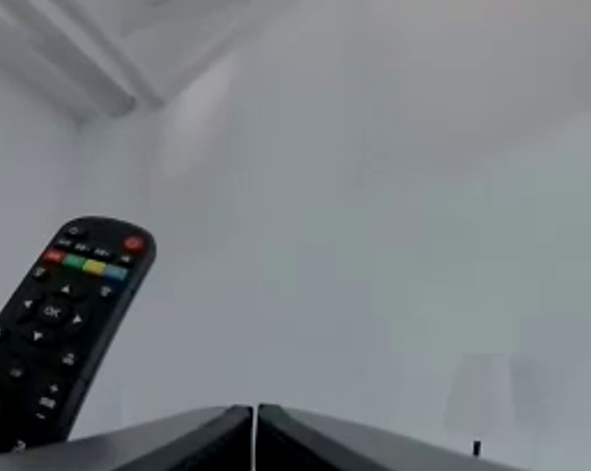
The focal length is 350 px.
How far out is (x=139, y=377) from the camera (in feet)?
3.621

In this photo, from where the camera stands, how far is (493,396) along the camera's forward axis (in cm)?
63.8

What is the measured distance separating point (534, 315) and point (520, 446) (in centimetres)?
36.9

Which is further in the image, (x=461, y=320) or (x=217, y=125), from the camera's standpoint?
(x=217, y=125)

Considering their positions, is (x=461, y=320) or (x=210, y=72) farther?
(x=210, y=72)

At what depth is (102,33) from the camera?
99.0 centimetres

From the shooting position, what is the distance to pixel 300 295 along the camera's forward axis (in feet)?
3.437

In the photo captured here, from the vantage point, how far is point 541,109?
3.295 ft

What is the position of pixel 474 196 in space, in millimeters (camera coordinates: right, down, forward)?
(545, -118, 998)

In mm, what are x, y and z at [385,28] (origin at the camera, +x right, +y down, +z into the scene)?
(354, -792, 1210)

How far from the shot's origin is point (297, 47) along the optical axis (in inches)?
50.32

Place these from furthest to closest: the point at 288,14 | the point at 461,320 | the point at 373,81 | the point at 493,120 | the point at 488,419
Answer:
the point at 288,14 → the point at 373,81 → the point at 493,120 → the point at 461,320 → the point at 488,419

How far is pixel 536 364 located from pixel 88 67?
1865 mm

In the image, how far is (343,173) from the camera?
3.637 feet

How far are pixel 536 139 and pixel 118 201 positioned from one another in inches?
60.78

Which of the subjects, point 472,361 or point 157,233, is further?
point 157,233

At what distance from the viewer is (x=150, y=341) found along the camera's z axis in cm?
112.7

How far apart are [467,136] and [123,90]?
1.371 metres

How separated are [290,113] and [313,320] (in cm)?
72.2

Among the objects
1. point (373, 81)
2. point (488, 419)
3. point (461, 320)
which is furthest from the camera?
point (373, 81)

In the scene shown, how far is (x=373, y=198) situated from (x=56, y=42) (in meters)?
1.280

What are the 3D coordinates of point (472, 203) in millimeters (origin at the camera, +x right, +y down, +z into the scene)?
(534, -97, 994)

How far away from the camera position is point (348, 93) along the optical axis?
1.176 meters
